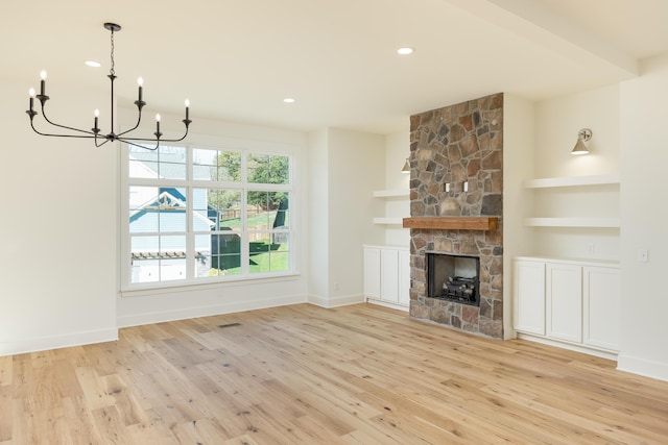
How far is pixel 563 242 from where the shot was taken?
16.9 feet

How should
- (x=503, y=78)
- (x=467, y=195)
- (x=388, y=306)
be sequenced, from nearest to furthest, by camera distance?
(x=503, y=78) < (x=467, y=195) < (x=388, y=306)

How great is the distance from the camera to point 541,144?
537 centimetres

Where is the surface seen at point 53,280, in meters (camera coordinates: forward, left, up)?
(4.69, 3.02, -0.63)

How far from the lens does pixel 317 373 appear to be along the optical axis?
13.0 feet

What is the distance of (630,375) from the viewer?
3928 millimetres

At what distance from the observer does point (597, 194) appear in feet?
16.0

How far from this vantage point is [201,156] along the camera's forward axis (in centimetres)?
637

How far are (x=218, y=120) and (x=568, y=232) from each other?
4.88 m

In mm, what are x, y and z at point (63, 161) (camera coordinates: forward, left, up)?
(4742, 2946, 670)

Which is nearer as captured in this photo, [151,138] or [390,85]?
[390,85]

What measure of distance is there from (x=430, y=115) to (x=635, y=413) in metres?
3.98

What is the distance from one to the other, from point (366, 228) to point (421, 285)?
1670 millimetres

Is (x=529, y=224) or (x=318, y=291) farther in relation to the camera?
(x=318, y=291)

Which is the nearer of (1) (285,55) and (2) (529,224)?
(1) (285,55)

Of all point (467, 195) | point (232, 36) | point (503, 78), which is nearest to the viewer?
point (232, 36)

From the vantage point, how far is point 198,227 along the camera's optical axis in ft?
20.8

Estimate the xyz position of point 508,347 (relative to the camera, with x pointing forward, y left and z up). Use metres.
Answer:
(4.79, -1.92, -1.38)

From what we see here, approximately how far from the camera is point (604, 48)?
361 cm

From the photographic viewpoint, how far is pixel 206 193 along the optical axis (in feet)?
21.0

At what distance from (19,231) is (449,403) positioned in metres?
4.49

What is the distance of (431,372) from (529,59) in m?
2.98

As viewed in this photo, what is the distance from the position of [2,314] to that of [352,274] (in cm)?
455
